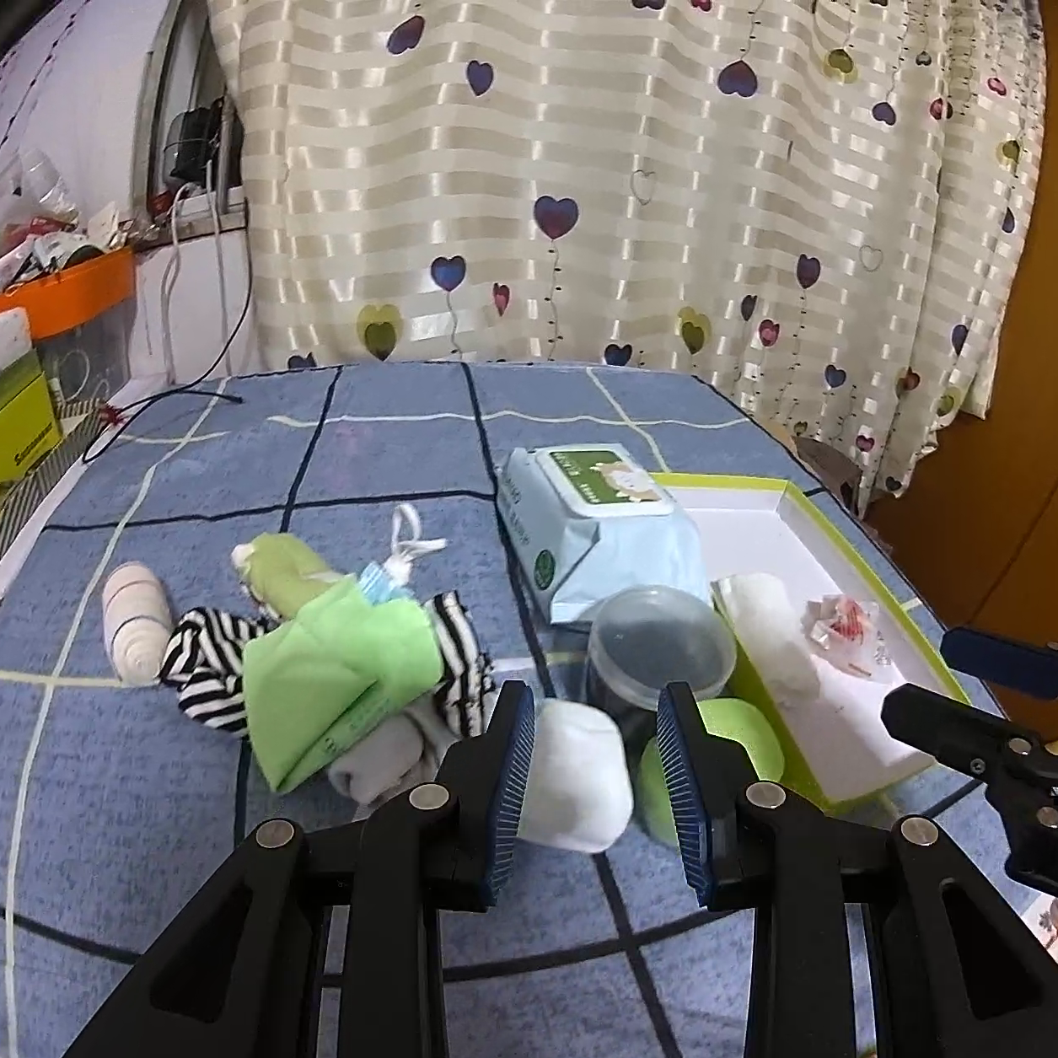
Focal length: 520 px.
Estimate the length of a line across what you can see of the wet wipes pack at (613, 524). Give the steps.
Actual span ≈ 11.2 cm
Opposite edges: (512, 548), (682, 508)
Apparent span = sqrt((682 - 512)^2 + (548 - 508)^2) = 175 px
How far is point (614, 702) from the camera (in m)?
0.23
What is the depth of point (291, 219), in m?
0.44
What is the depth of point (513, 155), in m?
0.51
